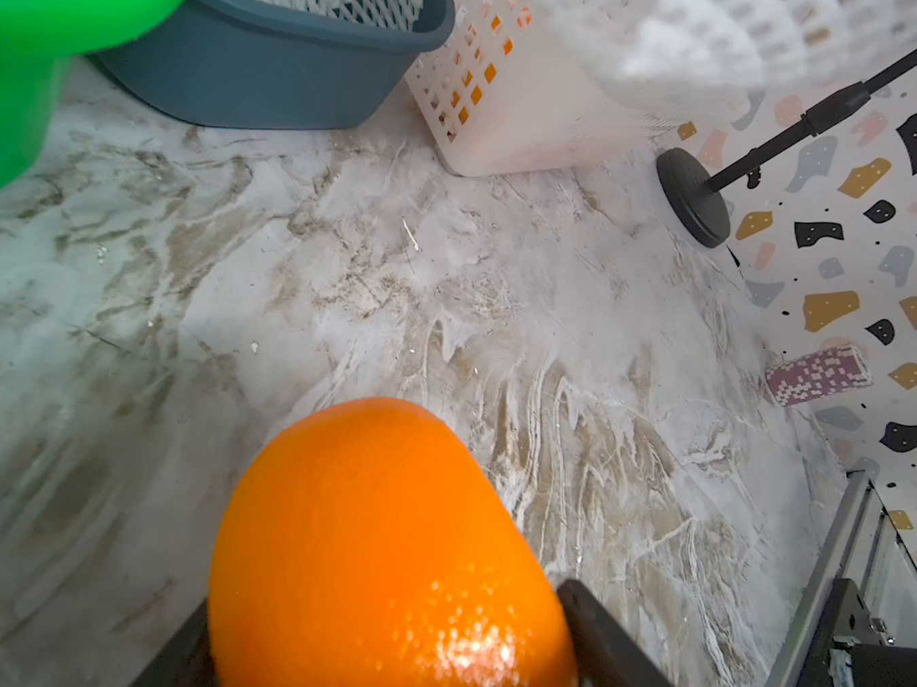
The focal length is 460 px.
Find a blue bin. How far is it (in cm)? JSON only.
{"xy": [241, 64], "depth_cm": 15.8}
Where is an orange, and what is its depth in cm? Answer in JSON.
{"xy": [385, 613], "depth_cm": 6.6}
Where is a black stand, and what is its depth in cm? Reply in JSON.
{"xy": [692, 190], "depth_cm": 48.1}
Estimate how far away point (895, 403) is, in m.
0.49
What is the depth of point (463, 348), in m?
0.23
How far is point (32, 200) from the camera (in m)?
0.15
